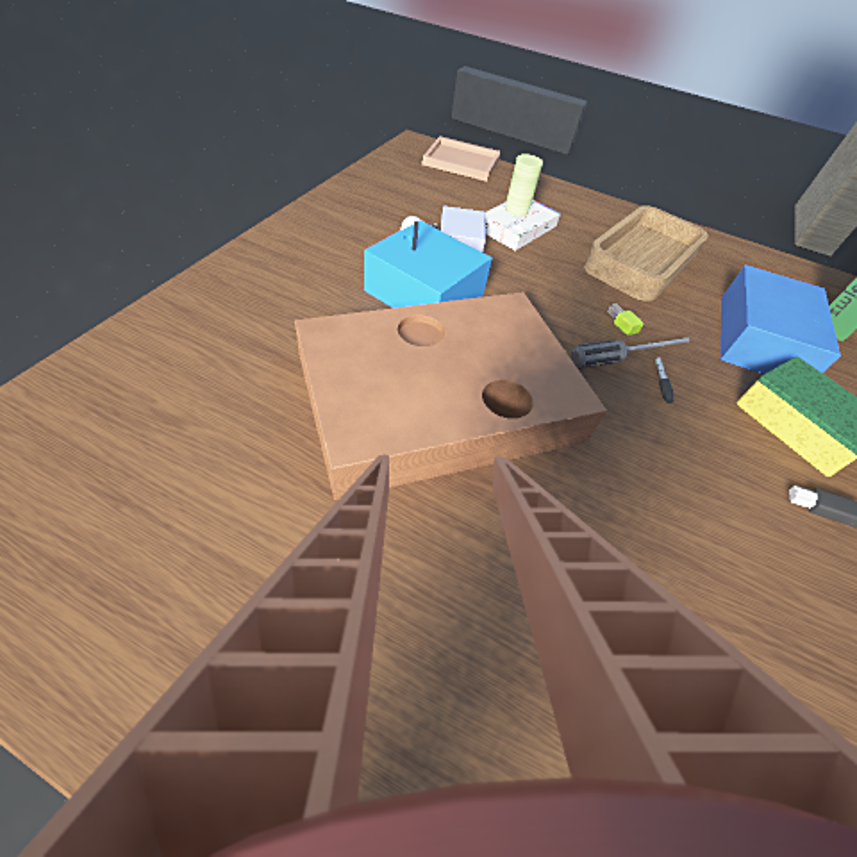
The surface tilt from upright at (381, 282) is 0 degrees.
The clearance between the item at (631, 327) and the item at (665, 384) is 1.6 inches.
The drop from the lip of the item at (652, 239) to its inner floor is 0.9 inches.
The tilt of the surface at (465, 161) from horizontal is 4 degrees.
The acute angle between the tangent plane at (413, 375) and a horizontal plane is 0 degrees.
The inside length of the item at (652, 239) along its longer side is 5.7 inches.
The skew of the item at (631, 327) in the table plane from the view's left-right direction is 62 degrees.
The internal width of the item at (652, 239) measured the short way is 3.0 inches.
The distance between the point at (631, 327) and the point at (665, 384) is 3.0 inches.
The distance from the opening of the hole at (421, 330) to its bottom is 0.3 inches.
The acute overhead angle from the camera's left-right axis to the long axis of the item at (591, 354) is 18 degrees.
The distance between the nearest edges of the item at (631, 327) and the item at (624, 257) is 1.7 inches.
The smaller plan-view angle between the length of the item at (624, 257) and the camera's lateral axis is 49 degrees.
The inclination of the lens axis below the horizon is 52 degrees.
